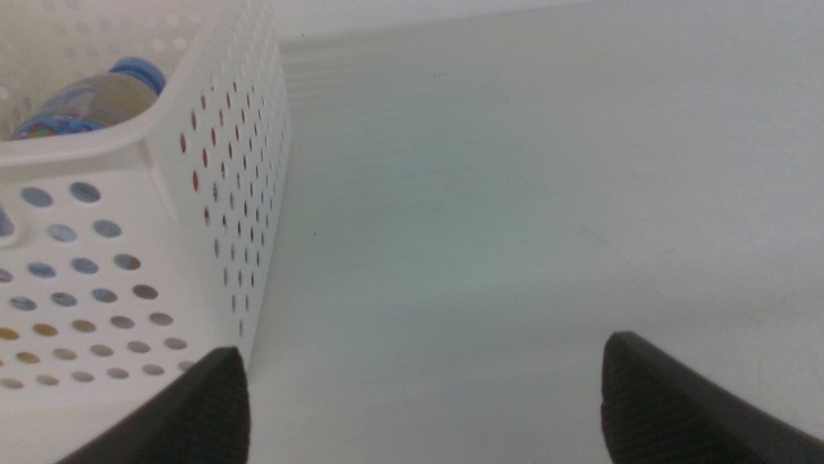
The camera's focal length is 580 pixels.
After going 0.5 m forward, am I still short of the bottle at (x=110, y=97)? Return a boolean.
false
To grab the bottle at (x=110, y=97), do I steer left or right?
left
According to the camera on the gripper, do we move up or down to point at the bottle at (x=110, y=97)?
up
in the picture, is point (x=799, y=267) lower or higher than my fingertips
higher
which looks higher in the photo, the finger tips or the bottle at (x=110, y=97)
the bottle at (x=110, y=97)
